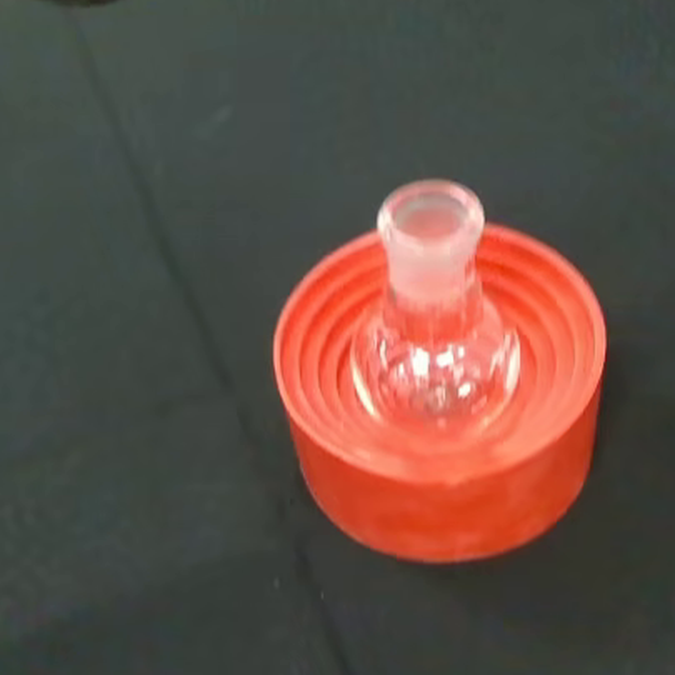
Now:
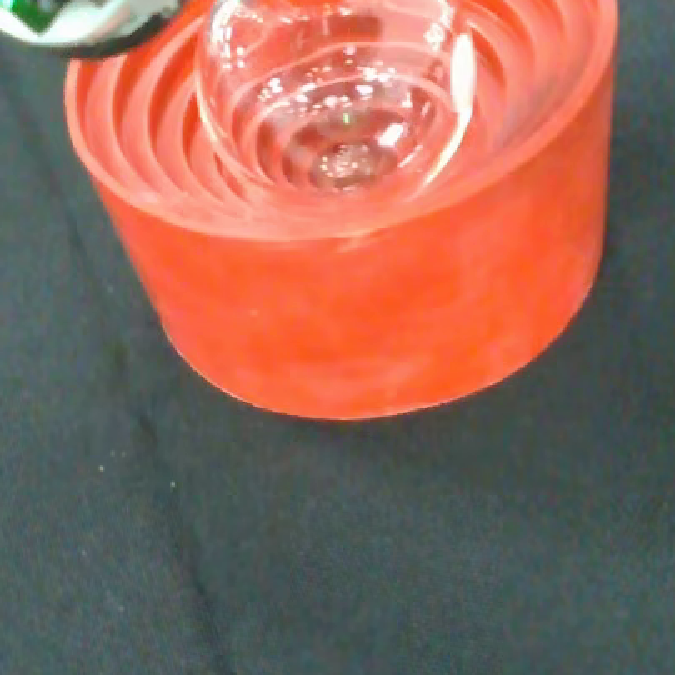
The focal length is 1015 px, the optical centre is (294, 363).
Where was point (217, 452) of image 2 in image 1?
[349, 577]
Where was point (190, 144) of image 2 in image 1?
[340, 378]
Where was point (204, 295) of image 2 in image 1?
[355, 493]
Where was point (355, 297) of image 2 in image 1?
[448, 505]
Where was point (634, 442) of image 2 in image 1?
[605, 589]
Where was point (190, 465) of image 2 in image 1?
[333, 585]
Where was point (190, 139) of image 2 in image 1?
[340, 374]
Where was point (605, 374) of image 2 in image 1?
[590, 542]
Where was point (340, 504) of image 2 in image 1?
[428, 616]
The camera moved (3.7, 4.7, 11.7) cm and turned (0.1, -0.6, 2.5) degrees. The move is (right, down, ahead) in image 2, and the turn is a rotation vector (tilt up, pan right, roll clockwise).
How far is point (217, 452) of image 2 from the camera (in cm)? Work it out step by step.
Same point in image 1: (349, 577)
Lens distortion: small
Corrected for the turn = (349, 577) rotated by (-0.1, 0.6, -2.5) degrees = (369, 576)
Shift in x = 369 - 217 = 152 px
Pixels from centre = 369 - 294 = 75 px
Depth = (focal length * move right - pixels from centre * move ahead) / shift = (1015 * 3.7 - 75 * 11.7) / 152 = (3755.5 - 877.5) / 152 = 2878 / 152 = 18.9 cm
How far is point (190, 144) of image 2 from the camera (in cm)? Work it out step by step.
Same point in image 1: (340, 378)
Lens distortion: small
Corrected for the turn = (340, 378) rotated by (-0.1, 0.6, -2.5) degrees = (351, 378)
Shift in y = 378 - 144 = 234 px
Pixels from centre = 378 - 363 = 15 px
Depth = (focal length * move down - pixels from centre * move ahead) / shift = (1015 * 4.7 - 15 * 11.7) / 234 = (4770.5 - 175.5) / 234 = 4595 / 234 = 19.6 cm
